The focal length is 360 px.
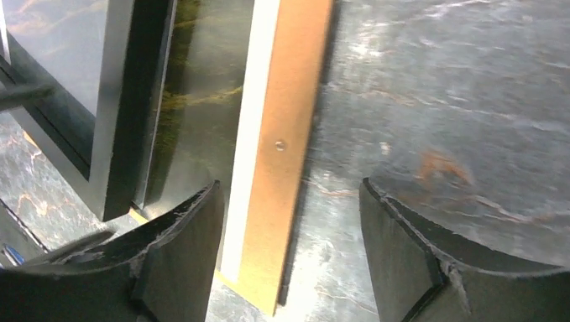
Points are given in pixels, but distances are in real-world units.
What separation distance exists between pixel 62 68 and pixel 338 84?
23.0 cm

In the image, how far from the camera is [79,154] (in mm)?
263

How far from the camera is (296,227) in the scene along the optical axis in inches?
7.17

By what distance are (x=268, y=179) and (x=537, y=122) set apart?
0.378 feet

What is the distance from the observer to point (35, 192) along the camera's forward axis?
1.275ft

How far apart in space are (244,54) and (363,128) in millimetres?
67

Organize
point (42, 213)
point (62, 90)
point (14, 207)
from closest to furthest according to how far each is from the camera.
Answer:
1. point (62, 90)
2. point (42, 213)
3. point (14, 207)

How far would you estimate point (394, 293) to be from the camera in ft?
0.321

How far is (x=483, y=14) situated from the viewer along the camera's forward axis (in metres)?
0.111

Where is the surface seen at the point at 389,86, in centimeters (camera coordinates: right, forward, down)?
(4.0, 13.6, -2.8)

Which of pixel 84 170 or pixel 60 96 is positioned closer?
pixel 84 170

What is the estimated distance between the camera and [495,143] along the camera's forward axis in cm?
11.9

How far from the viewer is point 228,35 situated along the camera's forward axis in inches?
6.76

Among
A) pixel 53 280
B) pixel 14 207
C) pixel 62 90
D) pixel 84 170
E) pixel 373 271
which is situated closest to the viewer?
pixel 53 280

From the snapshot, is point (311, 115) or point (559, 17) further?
point (311, 115)

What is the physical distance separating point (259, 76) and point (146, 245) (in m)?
0.104

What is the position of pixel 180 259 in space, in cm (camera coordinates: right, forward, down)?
(-2.6, 9.3, 2.5)

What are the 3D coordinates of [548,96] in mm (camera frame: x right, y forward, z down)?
(81, 107, -20)

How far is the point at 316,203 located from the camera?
17.1 cm

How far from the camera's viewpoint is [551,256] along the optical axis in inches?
4.67

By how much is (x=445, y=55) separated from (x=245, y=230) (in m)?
0.132

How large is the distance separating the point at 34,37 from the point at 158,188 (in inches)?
6.76
